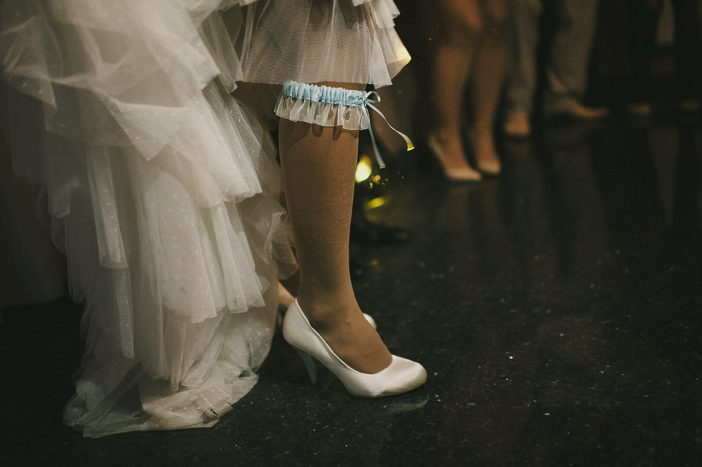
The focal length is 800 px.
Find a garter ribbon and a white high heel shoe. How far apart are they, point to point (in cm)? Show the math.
Garter ribbon: pixel (370, 128), depth ~ 125.5 cm
White high heel shoe: pixel (346, 374), depth ~ 129.3 cm
Difference in the image plane ~ 39.2 cm
Depth difference = 129.3 - 125.5 = 3.8 cm
Straight-line distance = sqrt(difference in the image plane**2 + depth difference**2) = sqrt(39.2**2 + 3.8**2) = 39.4 cm
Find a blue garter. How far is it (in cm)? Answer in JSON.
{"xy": [344, 100], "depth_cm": 120.2}
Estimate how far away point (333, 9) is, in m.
1.185
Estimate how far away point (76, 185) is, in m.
1.215
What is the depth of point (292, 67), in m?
1.206
